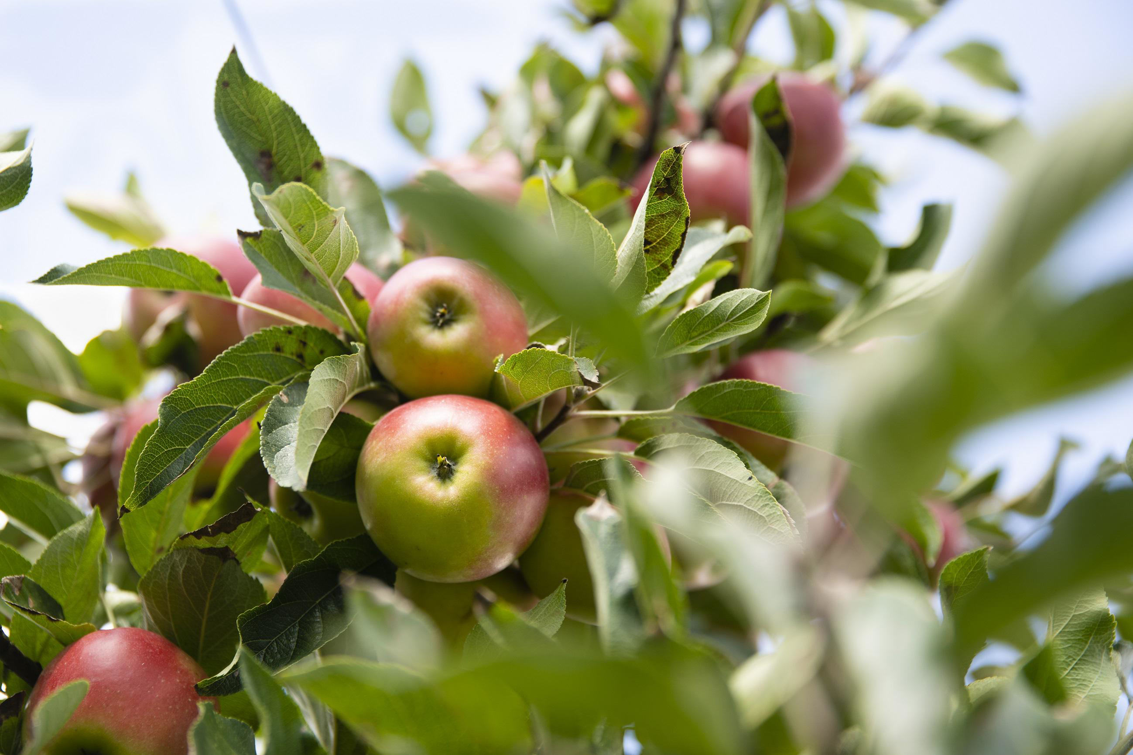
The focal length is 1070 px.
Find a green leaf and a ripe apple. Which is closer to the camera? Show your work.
Green leaf: pixel (525, 261), depth ≈ 26.2 cm
Ripe apple: pixel (451, 487), depth ≈ 41.9 cm
Depths: 26.2 < 41.9
Answer: green leaf
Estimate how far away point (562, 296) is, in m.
0.26
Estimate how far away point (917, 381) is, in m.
0.24
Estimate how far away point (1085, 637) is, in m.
0.43
